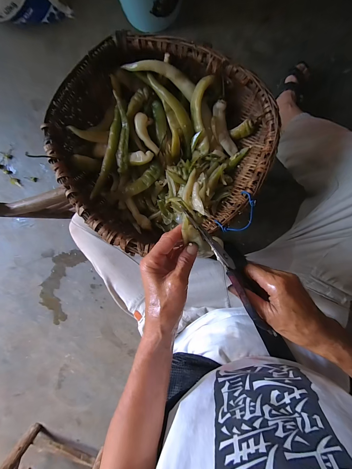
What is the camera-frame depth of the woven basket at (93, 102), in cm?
38.6
